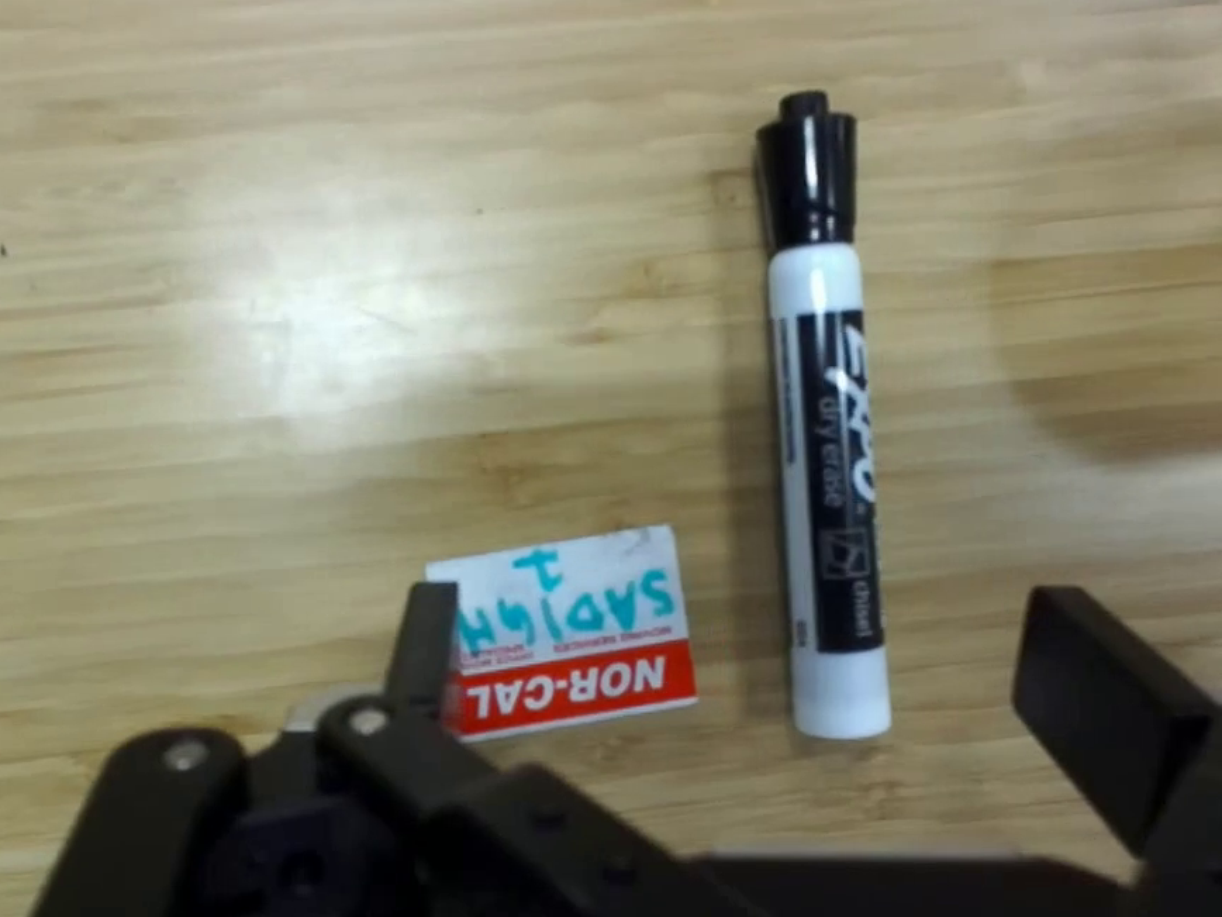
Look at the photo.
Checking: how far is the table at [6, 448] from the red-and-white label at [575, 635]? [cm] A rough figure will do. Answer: About 11 centimeters.
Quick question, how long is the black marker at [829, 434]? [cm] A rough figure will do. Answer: Probably 12 centimeters.
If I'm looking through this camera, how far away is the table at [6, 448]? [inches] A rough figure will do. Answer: Its depth is about 8 inches.
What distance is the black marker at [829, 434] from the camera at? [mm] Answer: 190 millimeters, roughly.
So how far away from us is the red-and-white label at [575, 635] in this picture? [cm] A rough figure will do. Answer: The camera is 21 centimeters from the red-and-white label at [575, 635].
